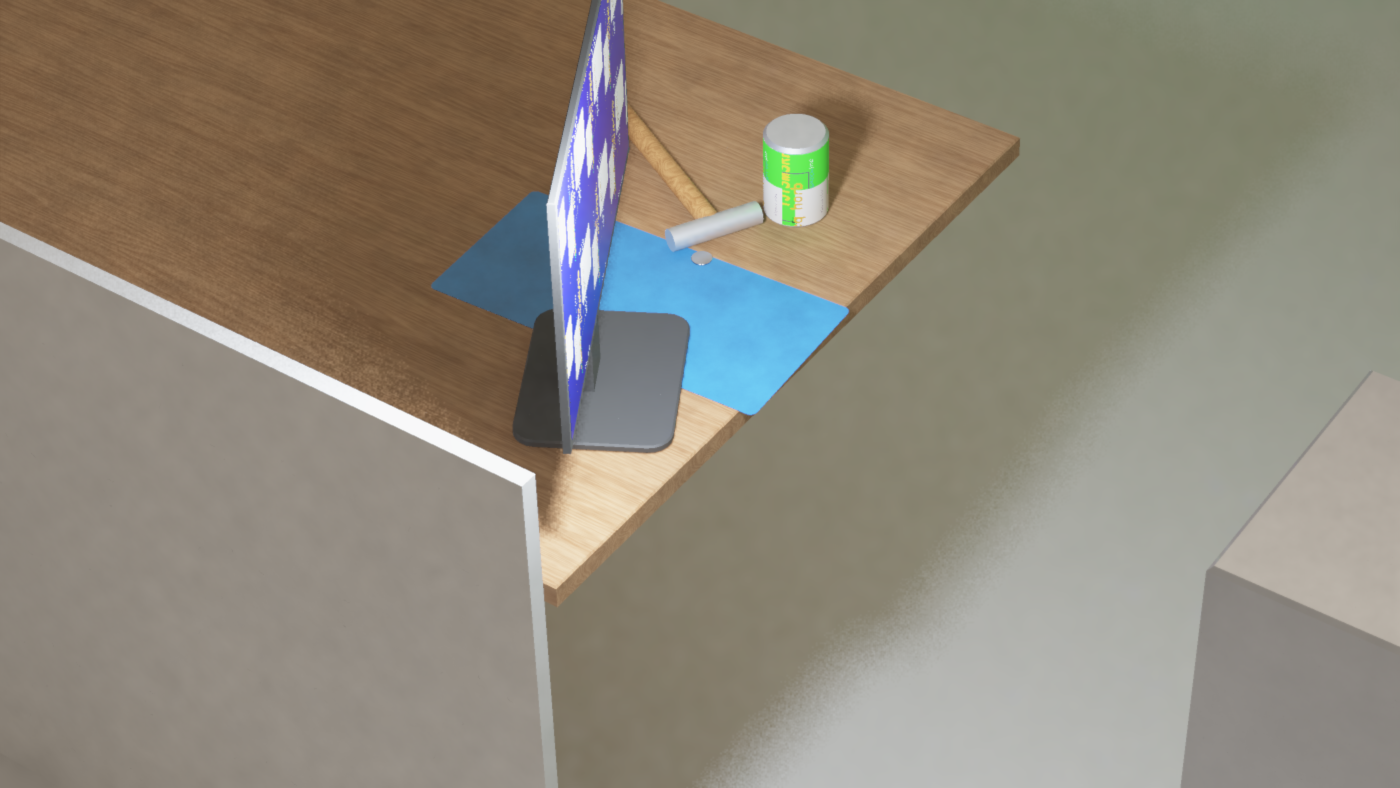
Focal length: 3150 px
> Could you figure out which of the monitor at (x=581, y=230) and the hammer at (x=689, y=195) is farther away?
The hammer.
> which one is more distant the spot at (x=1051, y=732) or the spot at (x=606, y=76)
The spot at (x=1051, y=732).
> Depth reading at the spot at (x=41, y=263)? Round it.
3.3 m.
